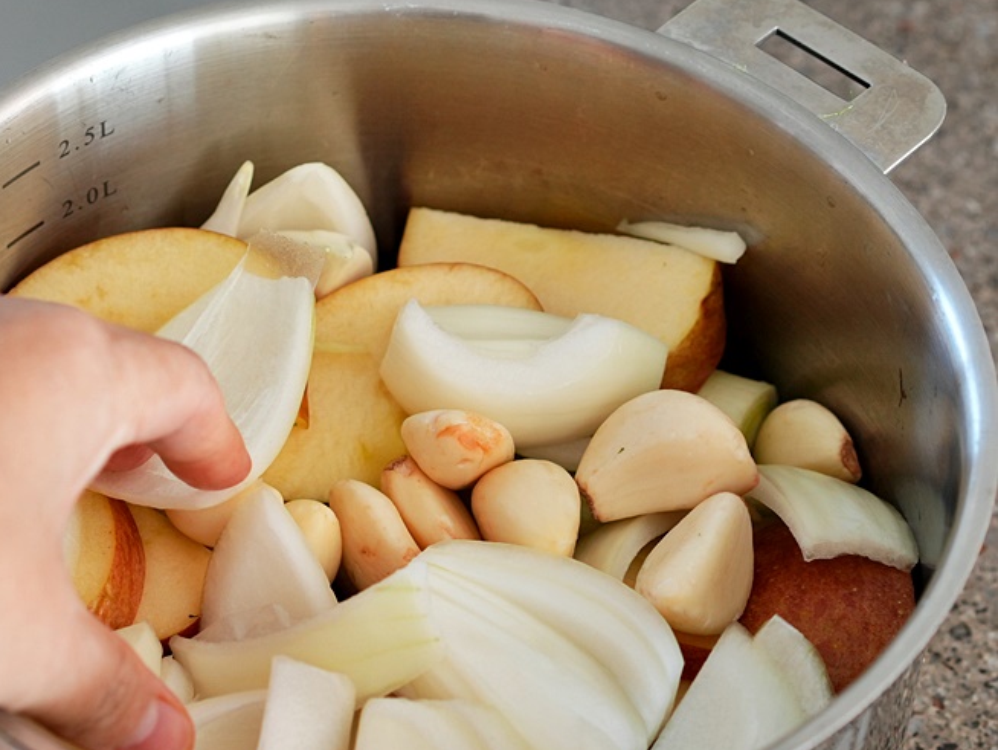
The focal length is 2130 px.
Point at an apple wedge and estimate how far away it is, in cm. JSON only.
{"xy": [592, 278], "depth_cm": 47.9}
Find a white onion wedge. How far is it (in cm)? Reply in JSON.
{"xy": [525, 378], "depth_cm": 43.6}
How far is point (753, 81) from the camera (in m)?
0.453
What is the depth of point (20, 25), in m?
0.645
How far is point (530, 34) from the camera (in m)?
0.469
